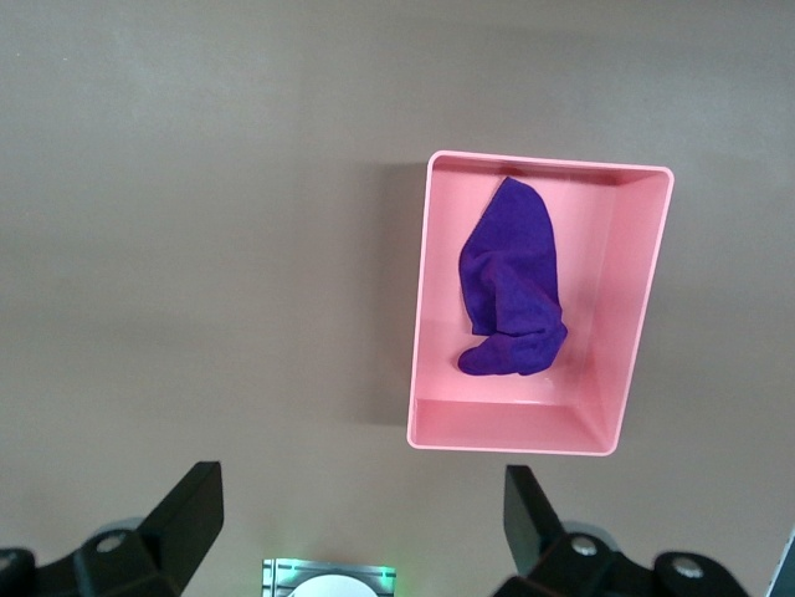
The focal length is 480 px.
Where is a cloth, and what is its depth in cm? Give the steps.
Pixel: (512, 279)
Edges: (513, 178), (513, 373)
Span in pixels = 373 - 178 = 195 px
True span: about 22.4 cm
Depth = focal length * true span / span in pixels = 480 * 22.4 / 195 = 55.1 cm
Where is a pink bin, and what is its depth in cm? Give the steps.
Pixel: (509, 442)
Edges: (419, 298), (643, 315)
Span in pixels = sqrt((643 - 419)^2 + (315 - 298)^2) = 225 px
True span: about 25.0 cm
Depth = focal length * true span / span in pixels = 480 * 25.0 / 225 = 53.3 cm
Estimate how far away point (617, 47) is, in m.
0.520
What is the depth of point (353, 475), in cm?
66.3
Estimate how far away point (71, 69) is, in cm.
51.4
